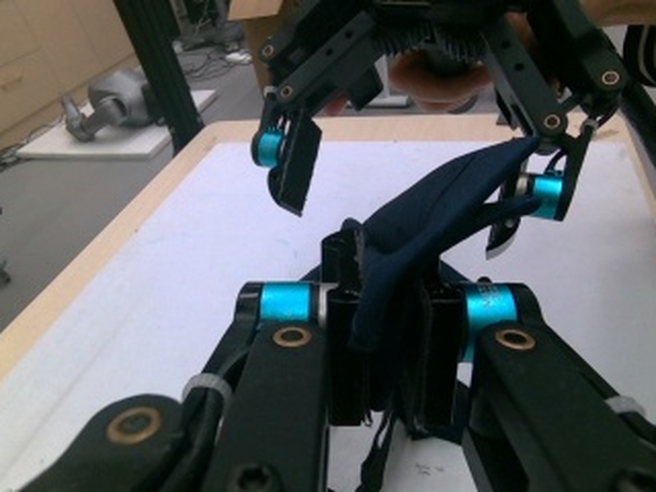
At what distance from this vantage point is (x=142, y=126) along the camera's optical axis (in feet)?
7.37

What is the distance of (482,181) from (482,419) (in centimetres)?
4.3

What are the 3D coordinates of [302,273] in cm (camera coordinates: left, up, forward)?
(2.2, -2.4, 39.5)

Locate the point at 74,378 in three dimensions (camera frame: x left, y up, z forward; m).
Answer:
(0.199, -0.104, 0.349)

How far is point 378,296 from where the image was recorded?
8.4 cm

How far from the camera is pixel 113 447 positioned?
5.2 centimetres

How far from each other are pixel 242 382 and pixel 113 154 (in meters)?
2.30

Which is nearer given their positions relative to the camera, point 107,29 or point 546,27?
point 546,27

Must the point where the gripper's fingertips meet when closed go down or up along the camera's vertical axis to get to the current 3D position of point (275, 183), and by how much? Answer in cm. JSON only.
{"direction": "up", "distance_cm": 3.1}

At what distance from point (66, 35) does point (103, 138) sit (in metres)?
0.94

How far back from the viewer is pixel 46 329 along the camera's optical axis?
0.41 metres

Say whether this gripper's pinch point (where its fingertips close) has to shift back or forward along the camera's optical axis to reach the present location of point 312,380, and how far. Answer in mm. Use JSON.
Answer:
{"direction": "back", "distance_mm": 51}

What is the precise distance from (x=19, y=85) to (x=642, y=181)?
2.94m

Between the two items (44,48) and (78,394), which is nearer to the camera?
(78,394)

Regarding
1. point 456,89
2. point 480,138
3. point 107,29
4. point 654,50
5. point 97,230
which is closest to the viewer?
point 456,89

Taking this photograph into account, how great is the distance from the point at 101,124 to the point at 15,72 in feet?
2.29

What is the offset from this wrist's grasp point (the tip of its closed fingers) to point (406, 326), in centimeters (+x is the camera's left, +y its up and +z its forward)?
(-0.5, -1.0, -2.2)

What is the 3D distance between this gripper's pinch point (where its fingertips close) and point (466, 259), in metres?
0.29

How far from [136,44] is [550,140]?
1.35 m

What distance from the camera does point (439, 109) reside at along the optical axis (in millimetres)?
232

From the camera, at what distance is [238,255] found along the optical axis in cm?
43.0

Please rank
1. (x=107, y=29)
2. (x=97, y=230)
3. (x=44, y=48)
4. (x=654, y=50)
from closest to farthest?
(x=654, y=50) < (x=97, y=230) < (x=44, y=48) < (x=107, y=29)

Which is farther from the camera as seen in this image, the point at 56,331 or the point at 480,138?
the point at 480,138

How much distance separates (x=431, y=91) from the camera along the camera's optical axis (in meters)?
0.22

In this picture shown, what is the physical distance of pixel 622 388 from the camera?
0.27 metres

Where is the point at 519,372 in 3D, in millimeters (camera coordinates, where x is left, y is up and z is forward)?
(-28, -18, 64)

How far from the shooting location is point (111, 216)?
172.7cm
